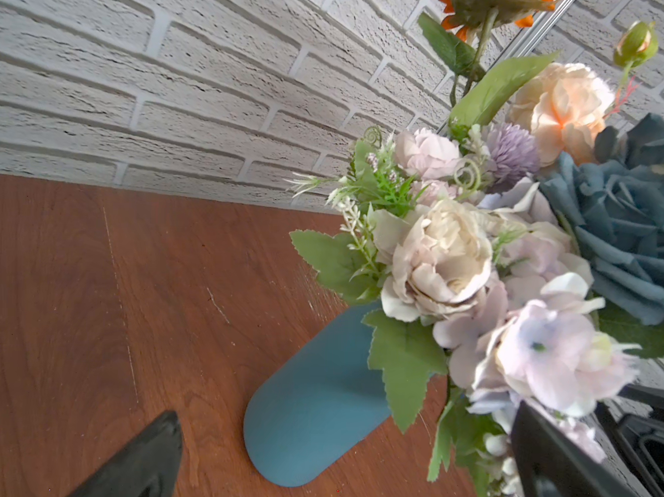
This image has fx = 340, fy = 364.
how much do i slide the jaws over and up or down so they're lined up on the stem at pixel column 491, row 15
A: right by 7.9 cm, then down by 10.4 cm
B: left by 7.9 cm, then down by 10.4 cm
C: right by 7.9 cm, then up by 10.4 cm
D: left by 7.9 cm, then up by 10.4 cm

C

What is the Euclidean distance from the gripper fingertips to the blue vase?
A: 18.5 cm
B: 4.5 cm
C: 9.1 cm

A

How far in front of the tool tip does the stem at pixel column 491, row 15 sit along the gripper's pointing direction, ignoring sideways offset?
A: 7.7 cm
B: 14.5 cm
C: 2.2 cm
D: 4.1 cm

B

